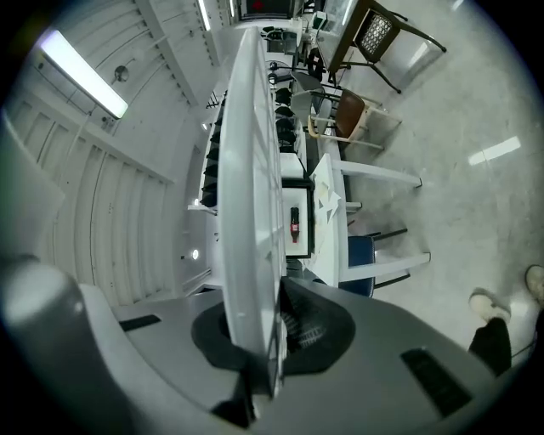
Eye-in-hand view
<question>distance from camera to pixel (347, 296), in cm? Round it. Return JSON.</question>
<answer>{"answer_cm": 7}</answer>
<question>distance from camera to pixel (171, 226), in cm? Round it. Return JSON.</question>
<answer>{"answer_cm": 173}</answer>
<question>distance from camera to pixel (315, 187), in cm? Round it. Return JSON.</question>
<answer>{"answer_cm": 66}</answer>
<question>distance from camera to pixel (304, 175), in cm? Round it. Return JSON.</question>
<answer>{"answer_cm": 68}</answer>
